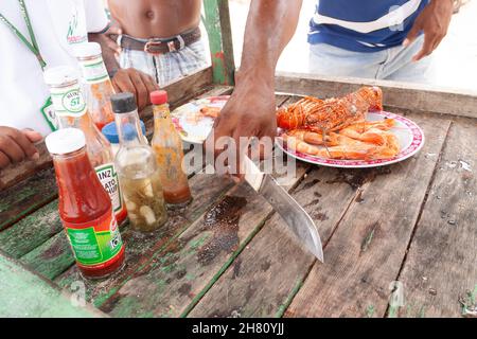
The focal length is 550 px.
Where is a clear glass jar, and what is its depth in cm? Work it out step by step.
Pixel: (138, 168)
Endpoints: (121, 93), (151, 231)
Size in pixels = sqrt((151 - 121)^2 + (231 - 93)^2) = 141 px
True size: about 18.4 cm
Distance from the camera = focal length * true size / size in pixels = 550 * 18.4 / 141 = 71.8 cm
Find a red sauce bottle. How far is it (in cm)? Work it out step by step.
Pixel: (85, 207)
Endpoints: (62, 129), (105, 277)
Size in pixels = sqrt((105 - 62)^2 + (277 - 129)^2) = 154 px
True size: about 18.0 cm
Distance from the camera = focal length * true size / size in pixels = 550 * 18.0 / 154 = 64.3 cm
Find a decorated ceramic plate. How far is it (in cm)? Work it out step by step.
Pixel: (401, 132)
Endpoints: (290, 156), (423, 134)
Size in pixels = sqrt((423 - 290)^2 + (156 - 134)^2) = 135 px
True size: about 23.3 cm
Distance from the camera = focal length * true size / size in pixels = 550 * 23.3 / 135 = 94.9 cm
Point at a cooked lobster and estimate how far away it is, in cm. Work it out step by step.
Pixel: (331, 111)
Endpoints: (277, 122), (382, 101)
Size in pixels = sqrt((382 - 277)^2 + (122 - 101)^2) = 107 px
True size: about 20.7 cm
Distance from the camera = focal length * true size / size in pixels = 550 * 20.7 / 107 = 106.4 cm
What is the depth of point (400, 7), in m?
1.319
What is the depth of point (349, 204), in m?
0.809
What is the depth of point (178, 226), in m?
0.776
